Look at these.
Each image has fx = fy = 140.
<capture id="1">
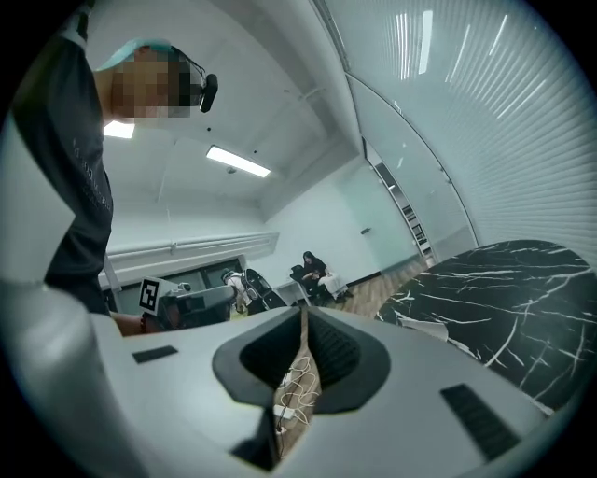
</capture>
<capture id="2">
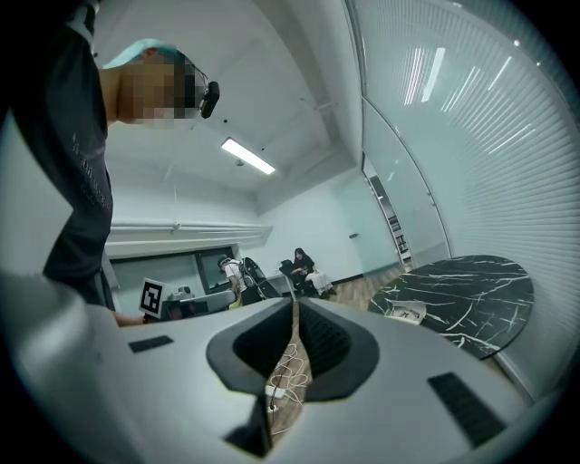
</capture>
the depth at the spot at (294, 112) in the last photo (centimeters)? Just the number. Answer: 216
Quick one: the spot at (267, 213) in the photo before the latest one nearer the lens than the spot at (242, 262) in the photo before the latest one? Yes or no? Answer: No.
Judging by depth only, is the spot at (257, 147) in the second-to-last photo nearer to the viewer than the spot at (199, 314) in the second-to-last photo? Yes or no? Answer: No.
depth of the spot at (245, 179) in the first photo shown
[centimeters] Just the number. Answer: 320
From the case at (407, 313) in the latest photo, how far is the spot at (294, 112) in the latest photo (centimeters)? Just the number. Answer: 317
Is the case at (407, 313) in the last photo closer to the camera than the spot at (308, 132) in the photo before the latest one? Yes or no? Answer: Yes.
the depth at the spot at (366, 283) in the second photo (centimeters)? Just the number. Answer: 252
